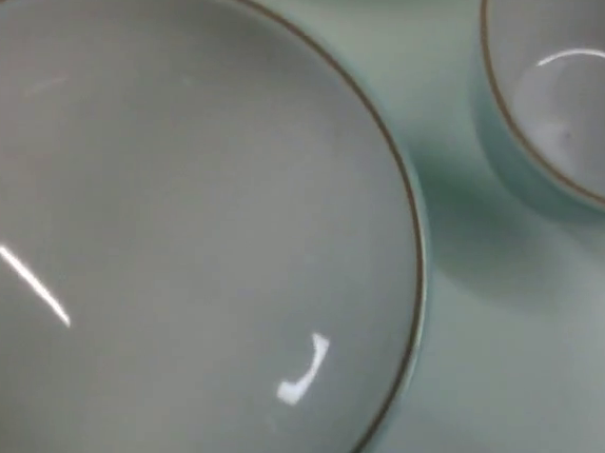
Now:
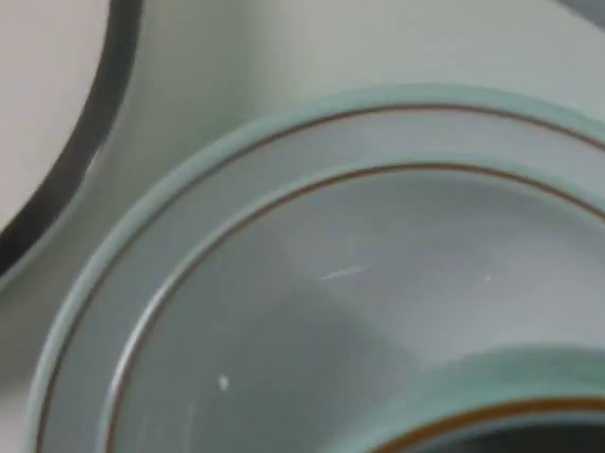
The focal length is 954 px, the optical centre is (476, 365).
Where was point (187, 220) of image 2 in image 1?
out of view
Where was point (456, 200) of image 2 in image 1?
out of view
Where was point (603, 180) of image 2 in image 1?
out of view
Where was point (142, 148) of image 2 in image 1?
out of view
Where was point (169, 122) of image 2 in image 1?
out of view
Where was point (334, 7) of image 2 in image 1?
out of view
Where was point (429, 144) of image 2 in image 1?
out of view
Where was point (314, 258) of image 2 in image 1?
out of view
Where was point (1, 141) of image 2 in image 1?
out of view
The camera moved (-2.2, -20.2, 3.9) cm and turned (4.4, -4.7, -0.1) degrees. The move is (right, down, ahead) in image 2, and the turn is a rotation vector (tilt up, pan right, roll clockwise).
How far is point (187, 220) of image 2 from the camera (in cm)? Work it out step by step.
In image 1: out of view, so can't triangulate
Estimated depth ≈ 22.2 cm
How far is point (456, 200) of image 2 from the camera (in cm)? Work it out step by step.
In image 1: out of view, so can't triangulate
Estimated depth ≈ 23.0 cm
